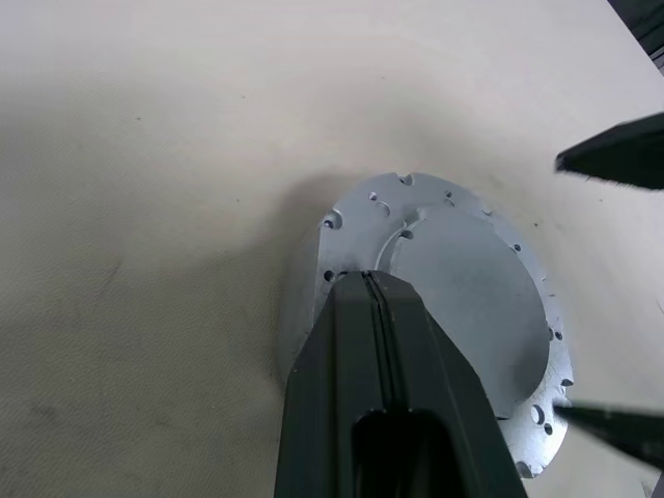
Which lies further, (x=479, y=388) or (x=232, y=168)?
(x=232, y=168)

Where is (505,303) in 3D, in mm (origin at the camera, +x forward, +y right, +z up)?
(119, 51, -15)

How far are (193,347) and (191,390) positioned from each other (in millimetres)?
11

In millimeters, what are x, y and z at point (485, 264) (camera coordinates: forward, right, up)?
(122, 46, -4)

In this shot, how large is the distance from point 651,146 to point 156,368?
15.8 centimetres

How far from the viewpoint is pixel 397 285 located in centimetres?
8.3

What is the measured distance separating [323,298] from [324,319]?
2.2 centimetres

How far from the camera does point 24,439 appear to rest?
8.7cm

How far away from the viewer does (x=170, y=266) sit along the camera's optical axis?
115mm

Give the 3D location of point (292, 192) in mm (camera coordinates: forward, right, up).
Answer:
(145, -14, 21)

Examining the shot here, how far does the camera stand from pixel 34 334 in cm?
9.6

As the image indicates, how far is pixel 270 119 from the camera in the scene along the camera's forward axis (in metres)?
0.15

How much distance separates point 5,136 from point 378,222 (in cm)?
10.4

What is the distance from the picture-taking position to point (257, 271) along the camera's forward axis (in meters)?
0.13

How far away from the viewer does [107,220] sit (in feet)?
0.37

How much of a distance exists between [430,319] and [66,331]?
3.39 inches

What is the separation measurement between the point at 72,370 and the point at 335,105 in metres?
0.13

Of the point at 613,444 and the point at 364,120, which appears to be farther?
the point at 364,120

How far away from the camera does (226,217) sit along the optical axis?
0.426 feet

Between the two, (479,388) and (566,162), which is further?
(566,162)

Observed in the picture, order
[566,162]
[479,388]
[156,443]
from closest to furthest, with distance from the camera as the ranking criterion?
[479,388] < [156,443] < [566,162]

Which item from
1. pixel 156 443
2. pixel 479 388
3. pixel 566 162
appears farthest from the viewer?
pixel 566 162

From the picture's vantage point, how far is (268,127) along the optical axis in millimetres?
152
